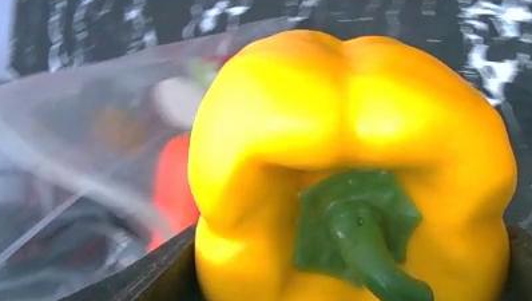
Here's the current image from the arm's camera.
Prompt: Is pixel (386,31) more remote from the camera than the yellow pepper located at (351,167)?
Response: Yes

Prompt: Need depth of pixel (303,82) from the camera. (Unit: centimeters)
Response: I'd estimate 10.5 cm.

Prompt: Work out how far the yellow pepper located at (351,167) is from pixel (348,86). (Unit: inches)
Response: Around 0.6 in, point to point.

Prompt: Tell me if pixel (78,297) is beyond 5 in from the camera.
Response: No

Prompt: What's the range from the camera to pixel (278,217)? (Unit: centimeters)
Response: Somewhere near 11.5 cm.

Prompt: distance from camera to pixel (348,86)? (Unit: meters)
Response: 0.105 m from the camera.

